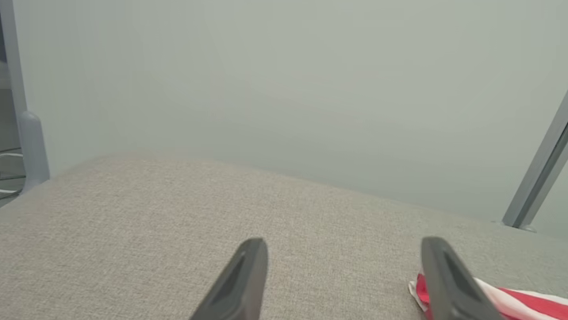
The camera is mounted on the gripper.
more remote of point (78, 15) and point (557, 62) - point (78, 15)
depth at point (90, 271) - 28.5cm
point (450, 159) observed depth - 70.8cm
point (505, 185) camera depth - 70.4cm
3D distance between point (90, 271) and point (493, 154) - 67.0cm
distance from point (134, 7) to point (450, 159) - 60.6cm
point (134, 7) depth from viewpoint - 72.9cm
